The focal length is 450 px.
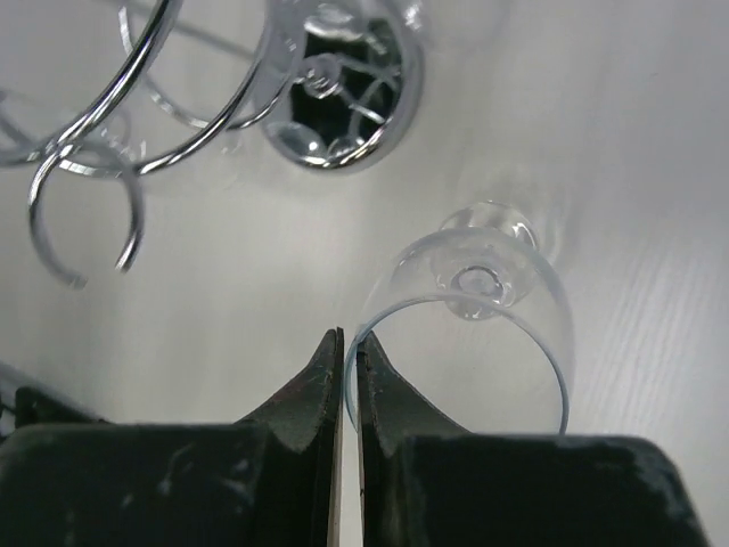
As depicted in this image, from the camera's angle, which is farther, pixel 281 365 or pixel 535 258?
pixel 281 365

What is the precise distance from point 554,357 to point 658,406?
74 mm

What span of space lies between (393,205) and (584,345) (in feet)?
0.58

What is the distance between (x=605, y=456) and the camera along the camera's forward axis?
0.110 feet

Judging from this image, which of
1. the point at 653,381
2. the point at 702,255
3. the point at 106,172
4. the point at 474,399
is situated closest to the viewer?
the point at 702,255

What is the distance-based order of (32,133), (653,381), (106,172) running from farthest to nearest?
1. (32,133)
2. (106,172)
3. (653,381)

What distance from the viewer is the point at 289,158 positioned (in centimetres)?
38.0

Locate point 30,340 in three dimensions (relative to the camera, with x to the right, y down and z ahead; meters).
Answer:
(-0.444, 0.083, 0.586)

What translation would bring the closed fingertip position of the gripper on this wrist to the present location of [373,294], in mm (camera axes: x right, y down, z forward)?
(11, -6, 220)

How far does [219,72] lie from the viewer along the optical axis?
0.41 m

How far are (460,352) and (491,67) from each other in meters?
0.21

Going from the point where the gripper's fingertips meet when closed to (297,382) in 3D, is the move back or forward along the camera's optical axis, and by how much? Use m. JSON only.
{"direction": "back", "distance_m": 0.051}

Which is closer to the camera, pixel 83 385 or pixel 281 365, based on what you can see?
pixel 281 365

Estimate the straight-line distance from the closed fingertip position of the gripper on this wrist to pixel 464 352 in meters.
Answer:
0.21

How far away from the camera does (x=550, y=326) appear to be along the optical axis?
12.56 inches

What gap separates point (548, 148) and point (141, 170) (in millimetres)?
391

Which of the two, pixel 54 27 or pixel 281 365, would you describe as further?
pixel 54 27

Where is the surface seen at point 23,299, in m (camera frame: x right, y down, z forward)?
(-0.448, 0.029, 0.579)

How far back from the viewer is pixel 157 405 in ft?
1.65

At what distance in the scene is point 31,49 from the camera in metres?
0.50

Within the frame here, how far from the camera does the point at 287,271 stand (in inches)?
16.03

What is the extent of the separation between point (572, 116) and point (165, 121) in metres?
0.37

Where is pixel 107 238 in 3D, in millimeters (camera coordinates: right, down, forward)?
(-288, -43, 497)

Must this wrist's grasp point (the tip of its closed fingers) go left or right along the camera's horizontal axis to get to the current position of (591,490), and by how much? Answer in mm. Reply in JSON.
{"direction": "right", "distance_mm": 20}

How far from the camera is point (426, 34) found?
12.92 inches

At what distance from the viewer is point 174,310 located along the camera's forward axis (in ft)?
1.54

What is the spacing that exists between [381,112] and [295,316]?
19.2cm
